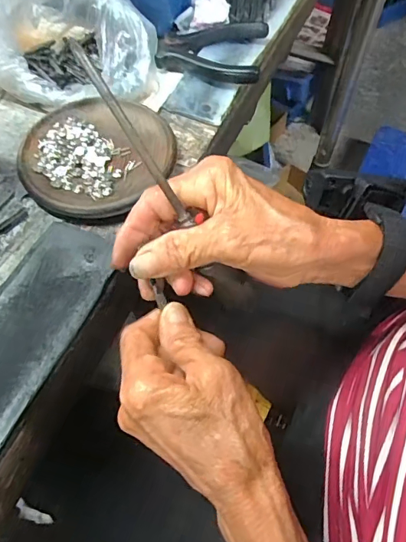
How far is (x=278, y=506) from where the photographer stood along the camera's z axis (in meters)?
0.200

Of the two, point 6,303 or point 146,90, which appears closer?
point 6,303

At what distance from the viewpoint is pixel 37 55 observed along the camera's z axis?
1.310 ft

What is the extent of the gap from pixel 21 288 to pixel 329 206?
20.3 centimetres

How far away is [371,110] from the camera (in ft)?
4.270

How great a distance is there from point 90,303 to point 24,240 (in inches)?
2.99

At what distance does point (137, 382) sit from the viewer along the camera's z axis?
213 mm

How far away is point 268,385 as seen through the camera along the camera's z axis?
44.1 cm

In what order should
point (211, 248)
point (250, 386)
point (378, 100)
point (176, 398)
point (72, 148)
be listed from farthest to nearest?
point (378, 100) → point (250, 386) → point (72, 148) → point (211, 248) → point (176, 398)

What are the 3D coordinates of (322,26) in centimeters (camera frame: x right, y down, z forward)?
(38.4, -77.9, 139.7)

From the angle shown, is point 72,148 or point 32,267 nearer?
point 32,267

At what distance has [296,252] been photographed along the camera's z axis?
0.755ft

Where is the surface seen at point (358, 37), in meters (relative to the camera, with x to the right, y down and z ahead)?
(0.518, -0.774, 1.445)

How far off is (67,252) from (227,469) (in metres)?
0.170

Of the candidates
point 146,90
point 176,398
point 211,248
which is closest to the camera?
point 176,398

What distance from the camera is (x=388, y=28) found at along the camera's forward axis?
4.974ft

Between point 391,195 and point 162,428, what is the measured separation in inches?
7.72

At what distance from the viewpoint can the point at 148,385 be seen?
211 millimetres

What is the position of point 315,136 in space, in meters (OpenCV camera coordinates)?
(0.326, -0.387, 1.266)

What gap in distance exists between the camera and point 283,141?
125.4 centimetres

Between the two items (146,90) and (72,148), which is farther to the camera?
(146,90)

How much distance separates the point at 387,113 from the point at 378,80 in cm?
16.2

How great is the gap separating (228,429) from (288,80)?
1.128 metres
